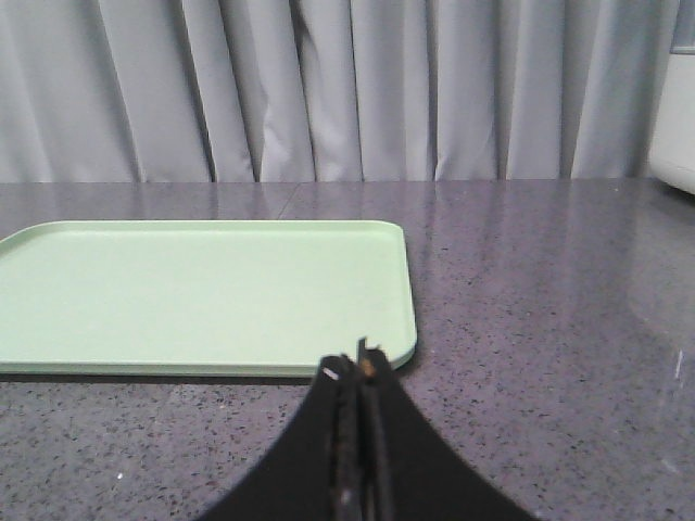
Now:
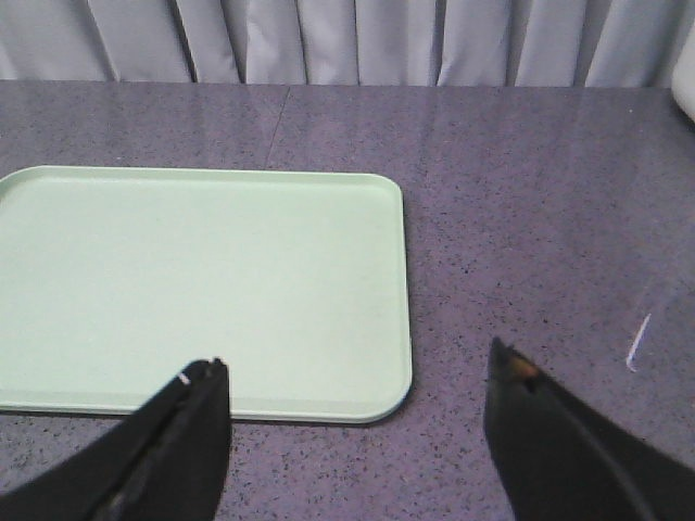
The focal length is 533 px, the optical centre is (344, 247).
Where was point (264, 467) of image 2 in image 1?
[258, 415]
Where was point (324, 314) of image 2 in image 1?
[326, 309]
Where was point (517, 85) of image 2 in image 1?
[508, 178]
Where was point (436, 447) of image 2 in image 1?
[445, 399]
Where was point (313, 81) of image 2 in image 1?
[321, 179]
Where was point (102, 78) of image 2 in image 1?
[130, 180]
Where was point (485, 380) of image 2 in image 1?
[495, 352]
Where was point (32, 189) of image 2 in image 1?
[51, 238]
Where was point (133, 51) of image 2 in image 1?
[160, 155]
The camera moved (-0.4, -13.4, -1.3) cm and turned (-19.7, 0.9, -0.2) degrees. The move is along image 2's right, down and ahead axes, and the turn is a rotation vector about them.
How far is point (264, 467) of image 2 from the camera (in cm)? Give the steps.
Match in image 1: (258, 415)
Lens distortion: small
Without the rotation = (258, 415) rotated by (19.7, -0.9, 0.2) degrees = (253, 226)
Parallax in y = 226 - 467 = -241 px
Pixels from centre = 226 - 247 = -21 px
Depth = (focal length × move down - pixels from centre × move ahead) / parallax = (533 × (-13.4) - (-21) × (-1.3)) / (-241) = (-7142.2 - 27.3) / (-241) = -7169.5 / (-241) = 29.7 cm
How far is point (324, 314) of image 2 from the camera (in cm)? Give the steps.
Match in image 1: (326, 309)
Lens distortion: small
Without the rotation = (326, 309) rotated by (19.7, -0.9, 0.2) degrees = (317, 123)
Parallax in y = 123 - 314 = -191 px
Pixels from centre = 123 - 247 = -124 px
Depth = (focal length × move down - pixels from centre × move ahead) / parallax = (533 × (-13.4) - (-124) × (-1.3)) / (-191) = (-7142.2 - 161.2) / (-191) = -7303.4 / (-191) = 38.2 cm
